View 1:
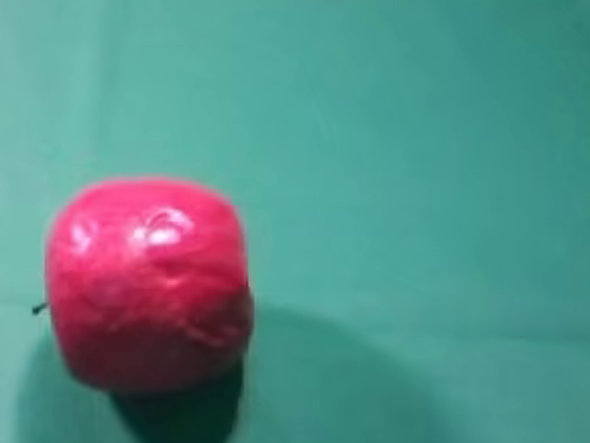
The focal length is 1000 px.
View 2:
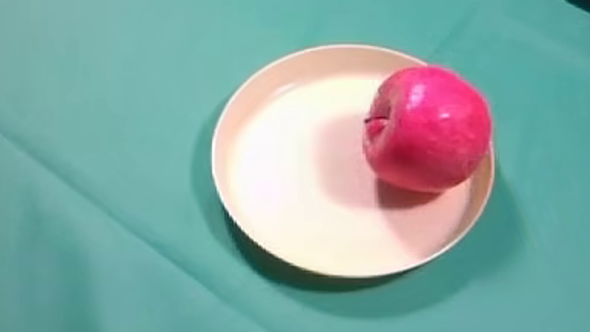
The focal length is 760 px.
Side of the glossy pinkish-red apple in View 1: left.
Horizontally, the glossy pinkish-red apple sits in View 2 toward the right.
